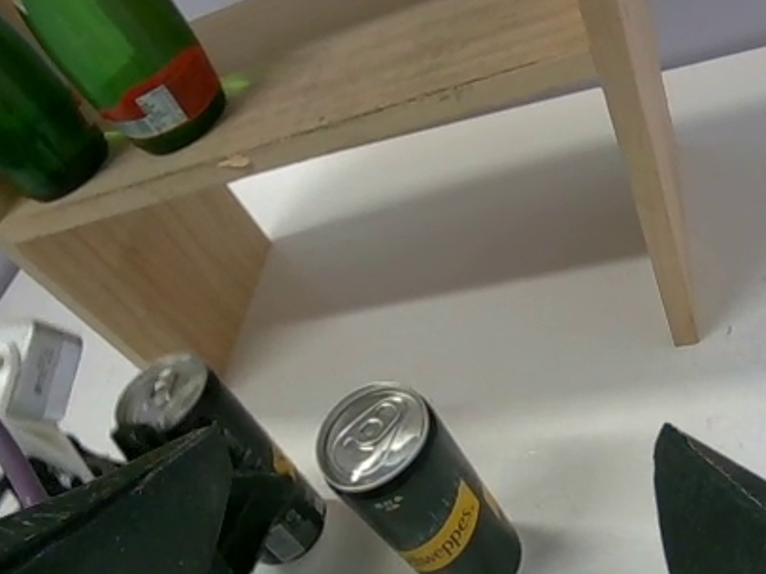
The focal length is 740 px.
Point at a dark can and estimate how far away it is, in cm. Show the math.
Position in the image: (393, 459)
Opposite edges: (382, 536), (463, 455)
Span in pixels = sqrt((463 - 382)^2 + (536 - 455)^2) = 115 px
True span ≈ 5.2 cm
Depth = focal length * true span / span in pixels = 740 * 5.2 / 115 = 33.5 cm
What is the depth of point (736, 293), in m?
0.47
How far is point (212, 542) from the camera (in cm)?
14.1
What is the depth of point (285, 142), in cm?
37.3
